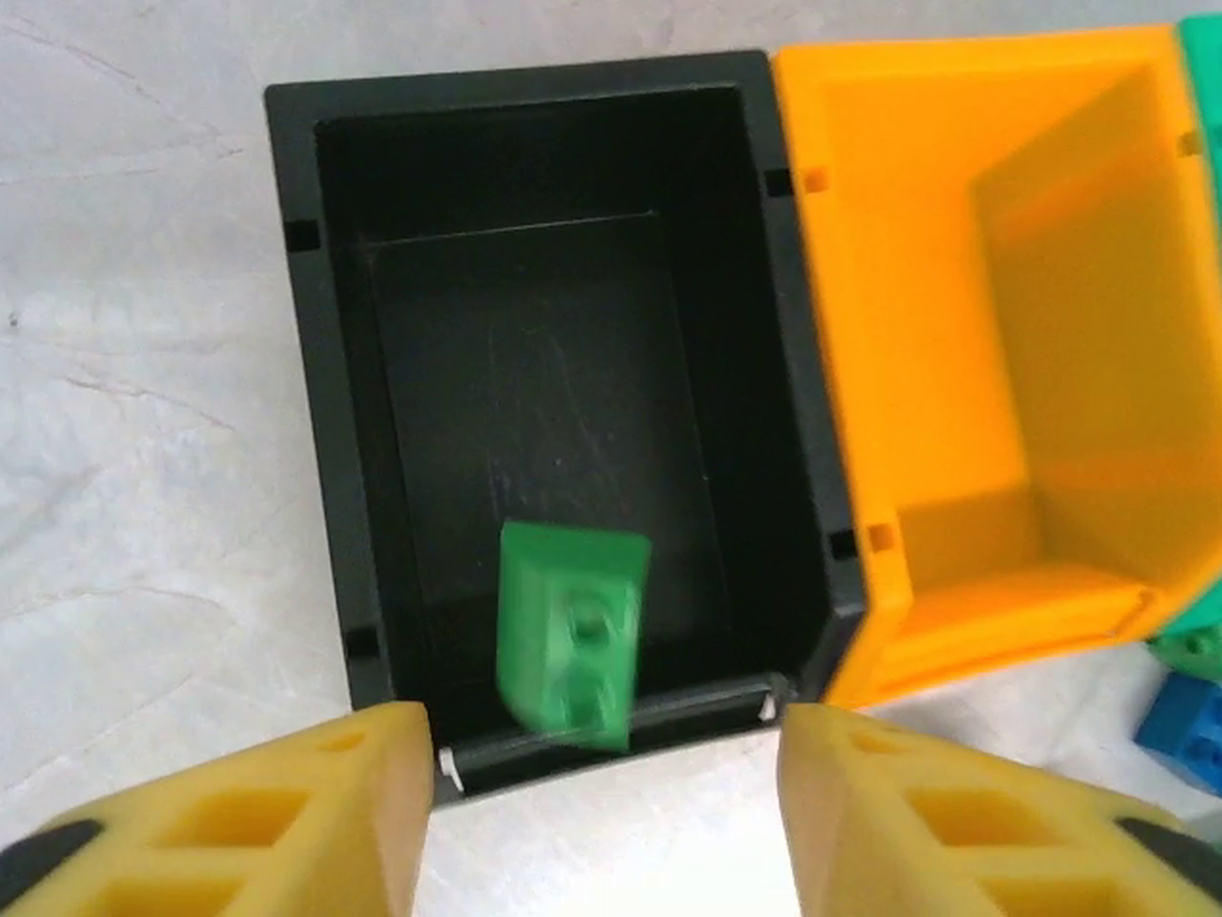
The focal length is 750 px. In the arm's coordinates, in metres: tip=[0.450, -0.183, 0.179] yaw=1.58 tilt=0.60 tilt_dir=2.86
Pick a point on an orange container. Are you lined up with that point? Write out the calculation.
Orange container: pixel (1089, 574)
Spot straight below the gripper: (514, 624)
Gap right in the picture: about 0.190 m
Gap up in the picture: about 0.013 m
Picture right, in the arm's axes = (cos(yaw), sin(yaw)) = (cos(1.58), sin(1.58)) = (-0.009, 1.000)
Picture up, in the arm's axes = (-sin(yaw), cos(yaw)) = (-1.000, -0.009)
Move = gap right * picture right + gap up * picture up = 0.190 * (-0.009, 1.000) + 0.013 * (-1.000, -0.009) = (-0.015, 0.190) m
Goal = tip + move = (0.450, -0.183) + (-0.015, 0.190) = (0.435, 0.007) m
Length of the move = sqrt((-0.015)^2 + 0.190^2) = 0.191 m
Lined up (within 0.02 m)? 0.191 >= 0.02, so no
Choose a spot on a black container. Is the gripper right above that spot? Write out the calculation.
Black container: pixel (323, 423)
Spot straight below the gripper: (514, 624)
Gap right in the picture: about -0.048 m
Gap up in the picture: about 0.051 m
Picture right, in the arm's axes = (cos(yaw), sin(yaw)) = (cos(1.58), sin(1.58)) = (-0.009, 1.000)
Picture up, in the arm's axes = (-sin(yaw), cos(yaw)) = (-1.000, -0.009)
Move = gap right * picture right + gap up * picture up = -0.048 * (-0.009, 1.000) + 0.051 * (-1.000, -0.009) = (-0.051, -0.048) m
Goal = tip + move = (0.450, -0.183) + (-0.051, -0.048) = (0.399, -0.231) m
Length of the move = sqrt((-0.051)^2 + (-0.048)^2) = 0.070 m
Lined up (within 0.02 m)? 0.070 >= 0.02, so no
